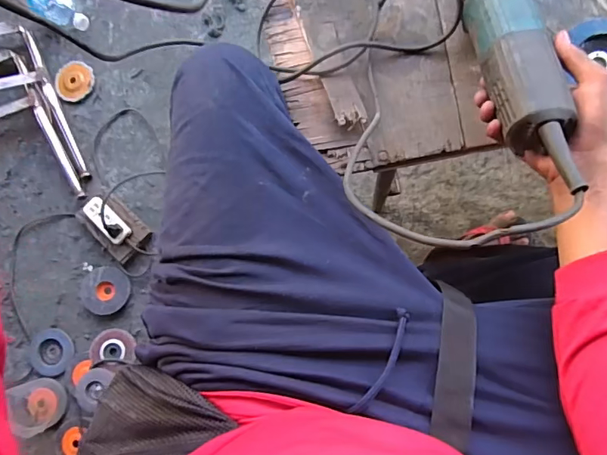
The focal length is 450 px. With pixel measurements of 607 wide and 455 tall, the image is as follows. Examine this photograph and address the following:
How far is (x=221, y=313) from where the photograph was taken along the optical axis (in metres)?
0.382

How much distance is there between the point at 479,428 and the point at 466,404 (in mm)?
22

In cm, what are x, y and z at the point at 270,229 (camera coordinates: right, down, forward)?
(-3.1, 0.2, 42.0)

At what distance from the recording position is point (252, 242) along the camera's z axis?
41.2 cm

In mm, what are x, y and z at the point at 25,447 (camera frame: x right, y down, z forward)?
(-580, 458, 916)

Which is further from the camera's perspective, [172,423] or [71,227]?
[71,227]

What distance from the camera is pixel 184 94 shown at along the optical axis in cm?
46.7

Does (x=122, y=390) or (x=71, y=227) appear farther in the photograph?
(x=71, y=227)

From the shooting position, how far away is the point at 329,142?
0.528 m

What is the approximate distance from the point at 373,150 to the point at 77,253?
0.751 metres

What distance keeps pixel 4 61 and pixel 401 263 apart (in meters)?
1.068

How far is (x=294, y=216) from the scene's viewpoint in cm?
43.1

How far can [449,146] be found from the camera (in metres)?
0.499

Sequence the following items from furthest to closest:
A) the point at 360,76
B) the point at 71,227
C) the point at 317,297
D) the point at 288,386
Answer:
1. the point at 71,227
2. the point at 360,76
3. the point at 317,297
4. the point at 288,386

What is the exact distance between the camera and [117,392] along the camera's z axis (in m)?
0.427

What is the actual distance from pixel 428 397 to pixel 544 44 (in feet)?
1.069

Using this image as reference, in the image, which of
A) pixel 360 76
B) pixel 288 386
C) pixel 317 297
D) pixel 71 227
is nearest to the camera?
pixel 288 386

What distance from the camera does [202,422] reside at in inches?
14.74

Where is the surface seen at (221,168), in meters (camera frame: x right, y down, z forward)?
(-0.078, -0.055, 0.427)

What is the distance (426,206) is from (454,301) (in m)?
0.482

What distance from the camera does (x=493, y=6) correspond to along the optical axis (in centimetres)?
43.6

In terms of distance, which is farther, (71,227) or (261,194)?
(71,227)

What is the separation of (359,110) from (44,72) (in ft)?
2.659
